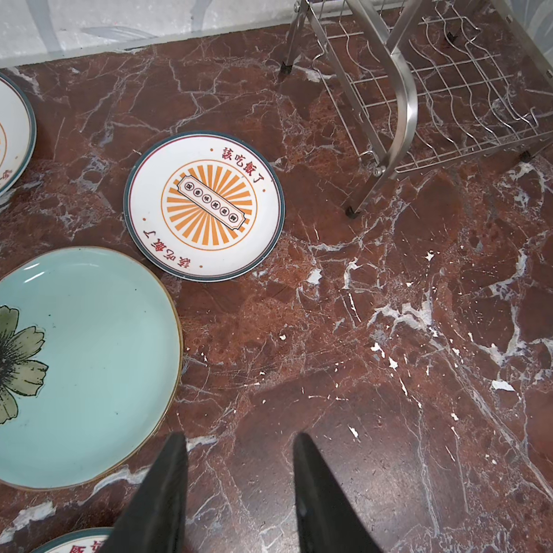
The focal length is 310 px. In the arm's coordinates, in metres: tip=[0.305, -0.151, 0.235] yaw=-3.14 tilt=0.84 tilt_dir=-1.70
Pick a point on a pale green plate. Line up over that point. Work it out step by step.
Pale green plate: pixel (73, 364)
Spot straight below the gripper: (211, 416)
Error right in the image: about -0.133 m
Error up in the image: about 0.044 m
Image right, in the arm's axes = (cos(yaw), sin(yaw)) = (cos(-3.14), sin(-3.14)) = (-1.000, -0.002)
Image up, in the arm's axes = (-sin(yaw), cos(yaw)) = (0.002, -1.000)
Move = error right * image right + error up * image up = -0.133 * (-1.000, -0.002) + 0.044 * (0.002, -1.000) = (0.133, -0.044) m
New position = tip + move = (0.305, -0.151) + (0.133, -0.044) = (0.438, -0.195) m
Distance to move = sqrt(0.133^2 + (-0.044)^2) = 0.140 m
Lined up before moving (within 0.02 m)? 0.140 >= 0.02, so no
